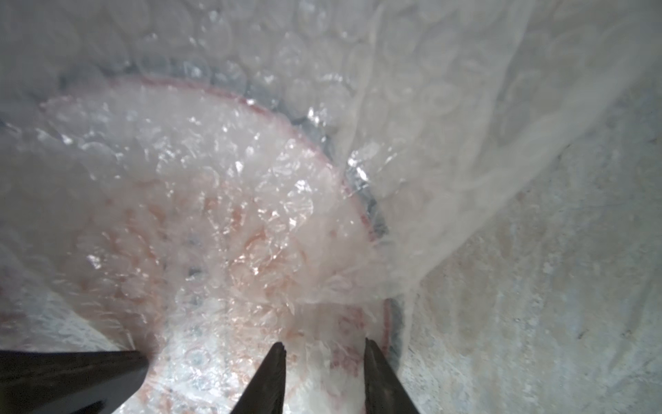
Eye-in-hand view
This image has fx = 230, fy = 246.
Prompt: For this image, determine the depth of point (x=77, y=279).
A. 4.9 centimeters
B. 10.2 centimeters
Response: B

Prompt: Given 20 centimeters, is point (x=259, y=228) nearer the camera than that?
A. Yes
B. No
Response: A

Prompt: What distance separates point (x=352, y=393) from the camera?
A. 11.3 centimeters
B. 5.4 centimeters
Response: A

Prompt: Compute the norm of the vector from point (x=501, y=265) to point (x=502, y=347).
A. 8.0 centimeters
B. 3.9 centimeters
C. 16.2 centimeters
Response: B

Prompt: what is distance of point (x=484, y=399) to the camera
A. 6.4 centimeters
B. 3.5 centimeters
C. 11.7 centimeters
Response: C

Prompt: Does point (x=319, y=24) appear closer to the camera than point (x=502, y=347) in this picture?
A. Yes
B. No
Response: A

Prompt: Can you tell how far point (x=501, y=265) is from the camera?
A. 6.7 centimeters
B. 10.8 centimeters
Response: B

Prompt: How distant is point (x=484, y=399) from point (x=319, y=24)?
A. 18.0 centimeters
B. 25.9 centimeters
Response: A

